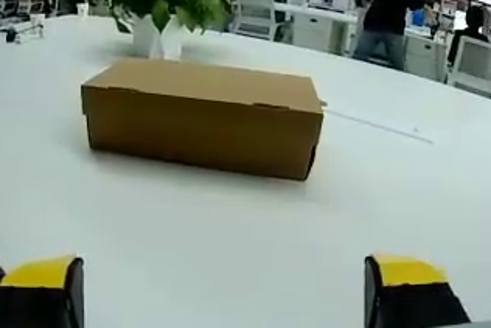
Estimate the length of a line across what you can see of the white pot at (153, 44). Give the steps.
Real size: about 14.5 cm
Opposite edges: (132, 36), (183, 39)
Size in the image = sqrt((183 - 132)^2 + (39 - 36)^2) = 51 px
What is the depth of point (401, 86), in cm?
85.9
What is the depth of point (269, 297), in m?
0.233
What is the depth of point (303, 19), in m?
3.239
